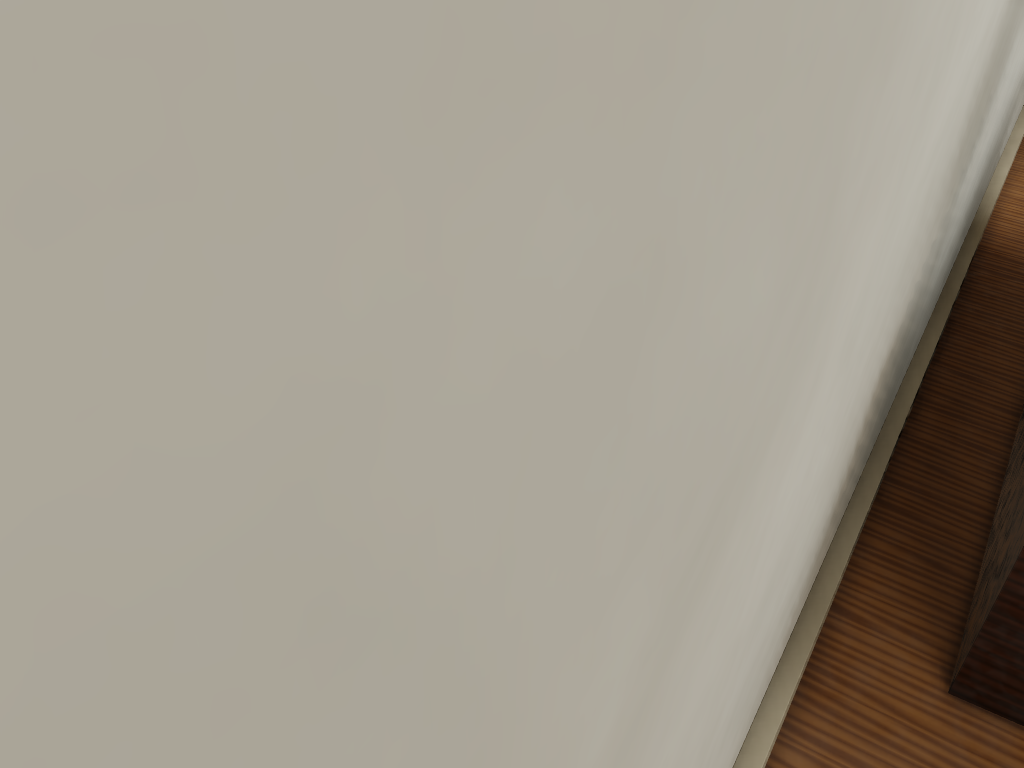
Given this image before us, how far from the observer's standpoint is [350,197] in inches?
5.73

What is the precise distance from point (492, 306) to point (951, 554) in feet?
6.558

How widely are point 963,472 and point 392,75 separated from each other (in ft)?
7.428

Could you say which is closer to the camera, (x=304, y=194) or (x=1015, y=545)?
(x=304, y=194)

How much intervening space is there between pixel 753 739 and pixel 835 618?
41.1 centimetres

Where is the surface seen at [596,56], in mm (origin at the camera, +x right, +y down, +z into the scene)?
(19, -72, 205)

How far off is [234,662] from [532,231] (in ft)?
0.351

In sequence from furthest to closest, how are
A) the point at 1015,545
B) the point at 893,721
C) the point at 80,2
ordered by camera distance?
the point at 893,721 → the point at 1015,545 → the point at 80,2

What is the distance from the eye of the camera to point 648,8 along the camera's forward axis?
0.221 meters

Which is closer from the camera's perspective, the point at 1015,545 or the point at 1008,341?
the point at 1015,545

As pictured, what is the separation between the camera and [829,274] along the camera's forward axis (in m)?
0.619

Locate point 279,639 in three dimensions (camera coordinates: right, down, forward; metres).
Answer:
(-0.042, 0.047, 0.170)

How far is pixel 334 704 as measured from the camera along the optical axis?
198 millimetres

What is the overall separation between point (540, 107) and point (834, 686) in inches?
67.42

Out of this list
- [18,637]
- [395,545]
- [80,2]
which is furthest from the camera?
[395,545]

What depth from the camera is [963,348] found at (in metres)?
2.519

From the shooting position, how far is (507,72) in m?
0.174

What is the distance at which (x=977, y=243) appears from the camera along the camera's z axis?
277.0cm

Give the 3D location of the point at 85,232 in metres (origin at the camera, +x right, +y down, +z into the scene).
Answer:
(-0.048, -0.017, 0.106)

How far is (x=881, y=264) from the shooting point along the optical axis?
2.936 ft

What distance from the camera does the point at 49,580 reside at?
11.8cm
